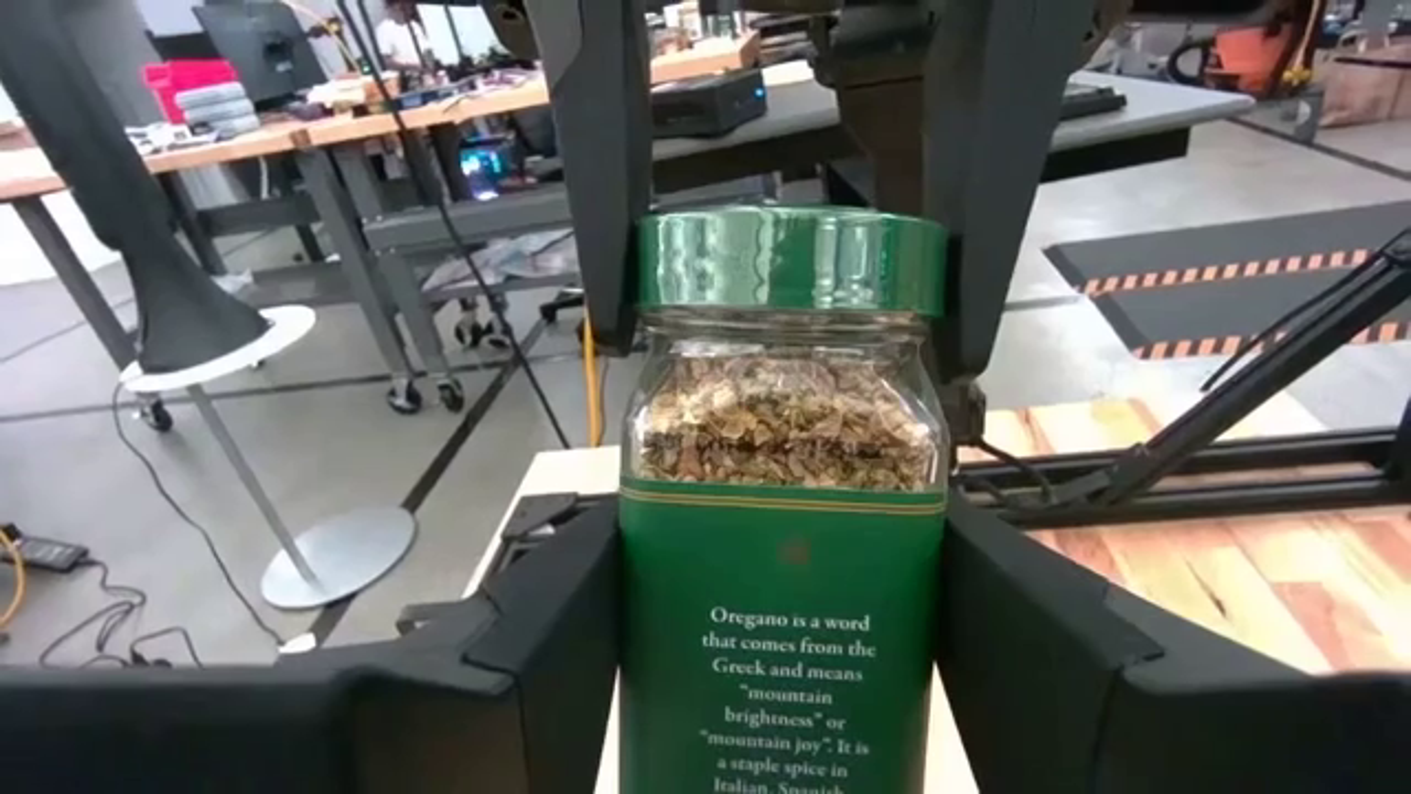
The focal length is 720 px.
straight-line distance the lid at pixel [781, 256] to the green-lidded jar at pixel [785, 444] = 22 millimeters.
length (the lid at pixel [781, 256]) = 39 millimeters.
